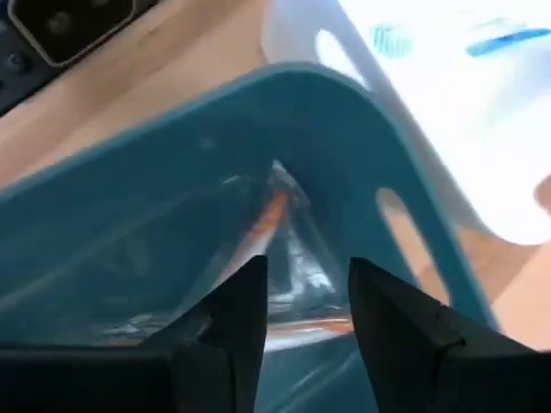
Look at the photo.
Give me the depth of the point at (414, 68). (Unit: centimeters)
roughly 18.7 centimetres
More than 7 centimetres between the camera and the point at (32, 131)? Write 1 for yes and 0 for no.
1
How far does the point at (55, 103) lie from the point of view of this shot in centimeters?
roughly 15.6 centimetres
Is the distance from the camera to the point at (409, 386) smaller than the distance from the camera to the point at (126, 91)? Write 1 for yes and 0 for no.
1
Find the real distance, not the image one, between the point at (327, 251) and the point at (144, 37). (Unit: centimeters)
roughly 12.8 centimetres
